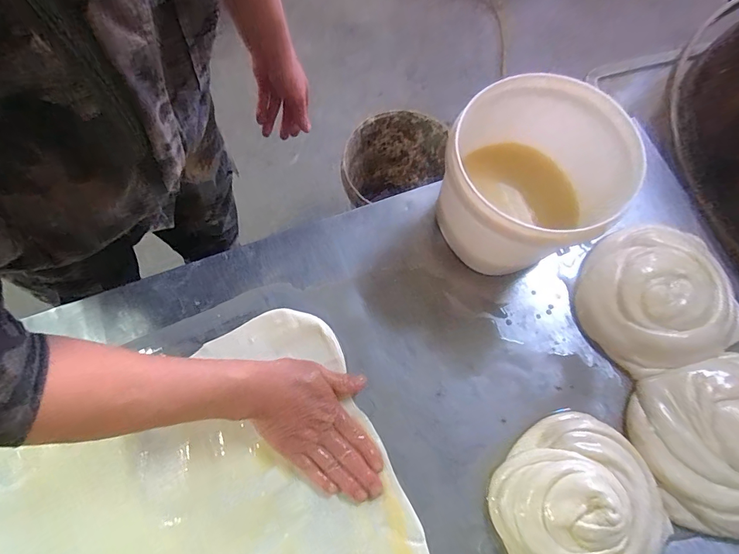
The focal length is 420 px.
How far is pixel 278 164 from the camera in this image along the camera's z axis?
1.50m

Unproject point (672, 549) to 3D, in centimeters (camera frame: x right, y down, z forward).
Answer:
(32.9, 30.0, 46.6)

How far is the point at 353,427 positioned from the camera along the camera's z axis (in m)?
0.47

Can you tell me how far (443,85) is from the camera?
1.75 metres

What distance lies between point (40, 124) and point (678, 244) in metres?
0.66

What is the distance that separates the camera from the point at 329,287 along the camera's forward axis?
541 mm

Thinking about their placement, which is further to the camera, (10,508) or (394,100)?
(394,100)

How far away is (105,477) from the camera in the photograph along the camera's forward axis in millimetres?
444

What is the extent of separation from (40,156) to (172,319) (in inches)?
12.54

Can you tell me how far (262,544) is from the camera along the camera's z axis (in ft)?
1.45

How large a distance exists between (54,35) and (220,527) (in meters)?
0.48

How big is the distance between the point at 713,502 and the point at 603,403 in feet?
0.45

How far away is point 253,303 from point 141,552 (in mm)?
315

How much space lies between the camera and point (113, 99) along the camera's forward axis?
223mm

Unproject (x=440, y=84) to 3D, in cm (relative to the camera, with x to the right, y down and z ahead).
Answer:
(27.2, -75.5, 175.1)

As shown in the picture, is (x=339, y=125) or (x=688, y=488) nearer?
(x=688, y=488)

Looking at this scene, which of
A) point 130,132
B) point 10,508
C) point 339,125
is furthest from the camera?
point 339,125

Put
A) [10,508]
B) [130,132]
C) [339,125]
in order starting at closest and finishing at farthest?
[130,132] < [10,508] < [339,125]

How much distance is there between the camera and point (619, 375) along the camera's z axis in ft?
1.73

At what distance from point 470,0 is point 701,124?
4.627 ft

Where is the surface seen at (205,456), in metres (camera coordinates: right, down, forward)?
(-0.194, 0.212, 0.459)

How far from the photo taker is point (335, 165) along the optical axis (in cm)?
159.9

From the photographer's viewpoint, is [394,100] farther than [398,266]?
Yes
